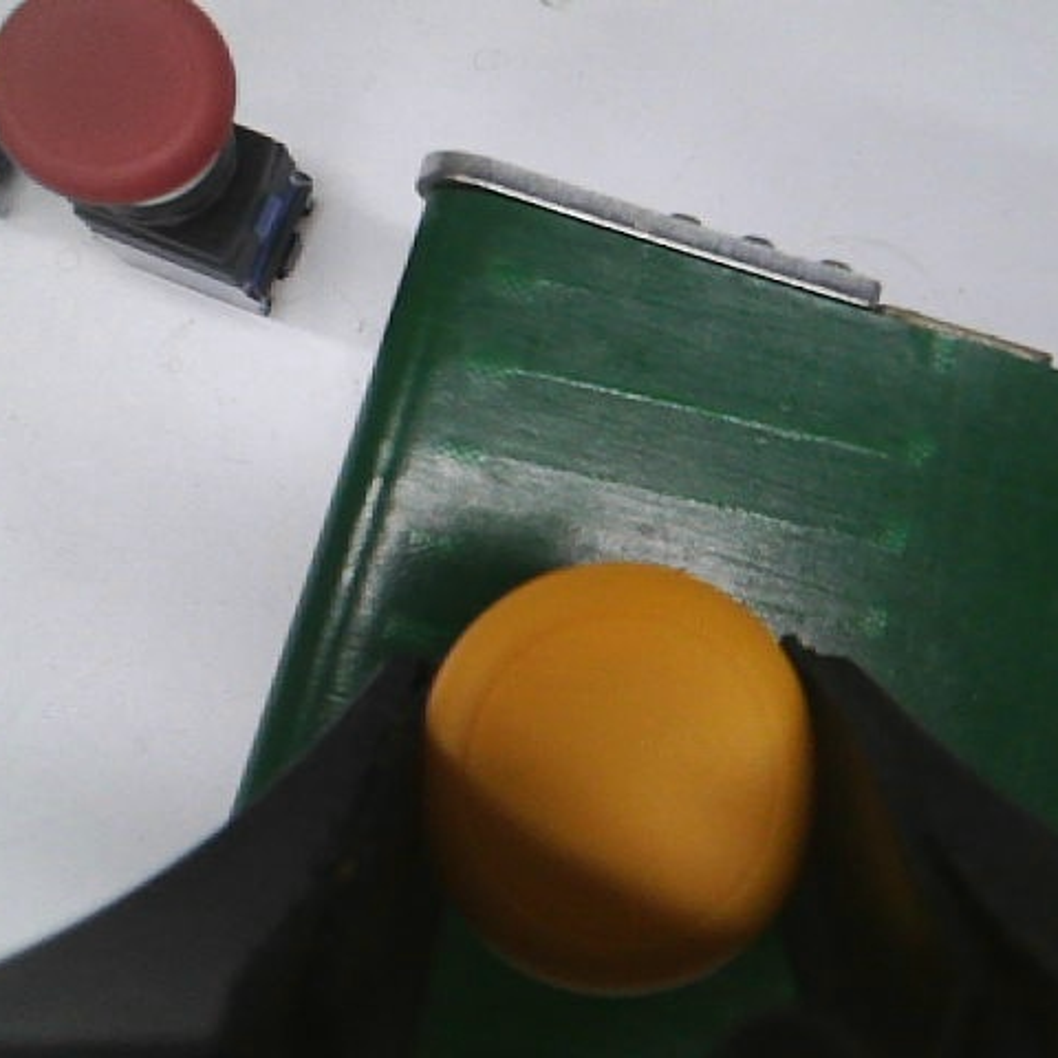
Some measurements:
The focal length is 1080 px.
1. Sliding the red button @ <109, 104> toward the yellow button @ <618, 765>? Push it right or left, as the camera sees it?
right
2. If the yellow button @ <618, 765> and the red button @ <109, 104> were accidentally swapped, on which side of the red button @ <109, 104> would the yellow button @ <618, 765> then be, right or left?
left
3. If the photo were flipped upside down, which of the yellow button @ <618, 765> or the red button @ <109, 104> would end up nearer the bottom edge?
the red button
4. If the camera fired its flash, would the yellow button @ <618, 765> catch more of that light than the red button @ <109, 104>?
yes
